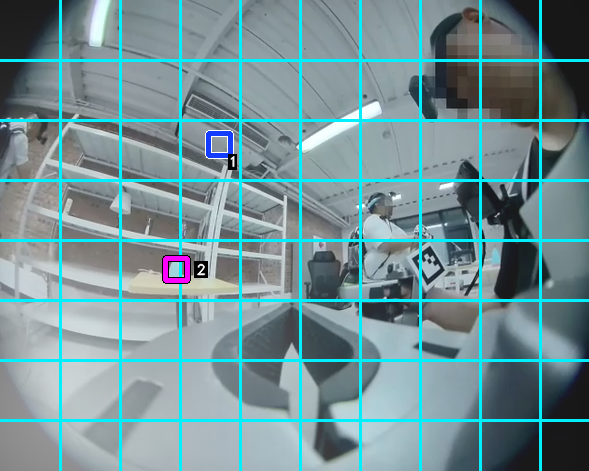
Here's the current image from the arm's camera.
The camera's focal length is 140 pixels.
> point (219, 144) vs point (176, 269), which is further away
Point (219, 144).
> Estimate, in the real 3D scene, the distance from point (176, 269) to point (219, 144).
1.89 m.
